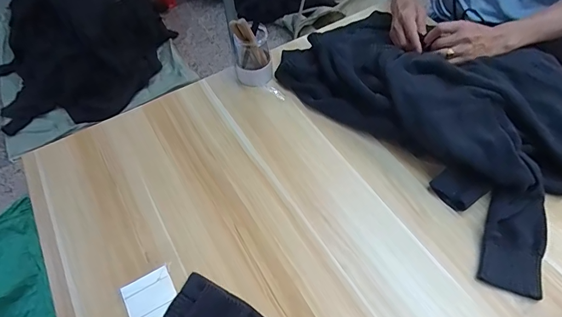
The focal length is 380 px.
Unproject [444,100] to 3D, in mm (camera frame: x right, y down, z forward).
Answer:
(292, -103, 671)

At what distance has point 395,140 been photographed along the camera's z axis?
2.352 feet

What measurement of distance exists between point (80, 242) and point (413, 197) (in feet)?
1.947

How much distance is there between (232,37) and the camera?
2.711ft

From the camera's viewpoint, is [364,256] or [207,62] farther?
[207,62]

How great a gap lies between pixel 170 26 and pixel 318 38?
1734 millimetres

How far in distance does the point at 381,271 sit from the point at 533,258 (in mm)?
231

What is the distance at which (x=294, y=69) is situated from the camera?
0.845 meters

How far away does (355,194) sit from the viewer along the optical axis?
0.640 meters

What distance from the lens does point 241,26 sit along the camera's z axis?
776 mm

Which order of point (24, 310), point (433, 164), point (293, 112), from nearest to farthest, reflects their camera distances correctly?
point (433, 164)
point (293, 112)
point (24, 310)

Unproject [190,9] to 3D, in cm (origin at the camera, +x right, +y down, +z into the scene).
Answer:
(-56.0, -91.8, 231.9)

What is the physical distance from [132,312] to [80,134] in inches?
15.57

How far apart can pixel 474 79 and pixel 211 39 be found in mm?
1768

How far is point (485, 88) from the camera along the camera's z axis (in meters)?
0.654

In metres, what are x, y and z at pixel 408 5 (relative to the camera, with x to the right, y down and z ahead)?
(0.275, -0.328, 0.808)

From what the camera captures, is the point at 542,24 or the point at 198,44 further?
the point at 198,44

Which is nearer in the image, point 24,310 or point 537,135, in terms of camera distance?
point 537,135

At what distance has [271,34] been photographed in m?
2.207

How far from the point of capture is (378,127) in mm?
734

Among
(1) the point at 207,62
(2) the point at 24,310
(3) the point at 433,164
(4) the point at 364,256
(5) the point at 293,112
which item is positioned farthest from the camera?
(1) the point at 207,62

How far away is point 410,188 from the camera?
0.691m

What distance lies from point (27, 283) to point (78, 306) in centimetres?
91.5
